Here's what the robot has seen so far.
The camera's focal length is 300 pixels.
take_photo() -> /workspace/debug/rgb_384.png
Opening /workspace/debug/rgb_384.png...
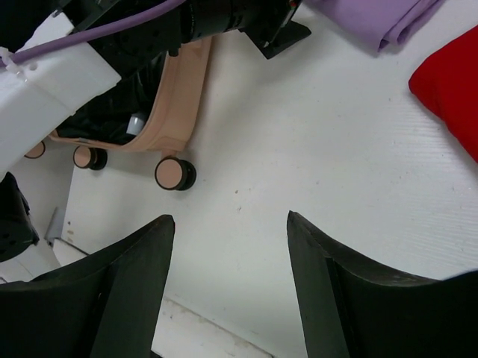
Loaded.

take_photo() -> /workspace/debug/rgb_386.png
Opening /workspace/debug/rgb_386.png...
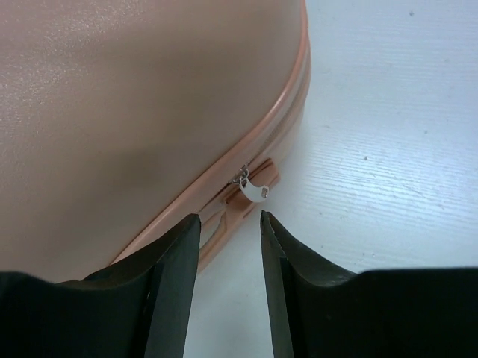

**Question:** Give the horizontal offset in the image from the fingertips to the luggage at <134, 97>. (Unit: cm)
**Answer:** 4.2 cm to the left

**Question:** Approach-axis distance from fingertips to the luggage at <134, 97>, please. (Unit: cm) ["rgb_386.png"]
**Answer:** About 3.3 cm

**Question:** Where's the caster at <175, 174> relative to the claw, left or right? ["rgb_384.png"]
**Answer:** Left

